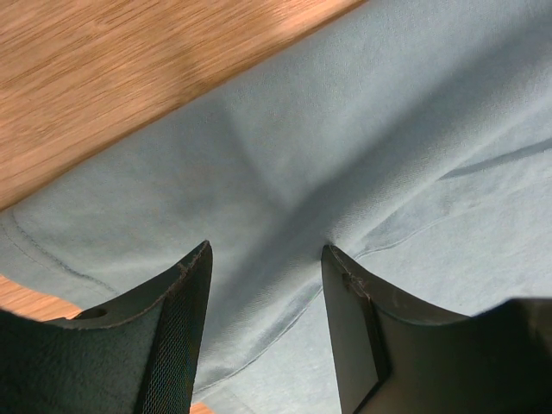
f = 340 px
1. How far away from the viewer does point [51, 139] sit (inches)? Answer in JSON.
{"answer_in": 5.4}
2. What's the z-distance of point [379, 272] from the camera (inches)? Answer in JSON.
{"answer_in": 7.7}
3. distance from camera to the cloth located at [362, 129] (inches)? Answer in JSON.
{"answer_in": 5.9}
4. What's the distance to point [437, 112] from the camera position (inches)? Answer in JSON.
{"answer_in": 5.7}
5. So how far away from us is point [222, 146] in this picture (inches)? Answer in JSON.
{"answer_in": 5.8}
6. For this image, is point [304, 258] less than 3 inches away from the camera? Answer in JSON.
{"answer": false}
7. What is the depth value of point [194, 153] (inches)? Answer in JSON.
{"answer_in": 5.8}
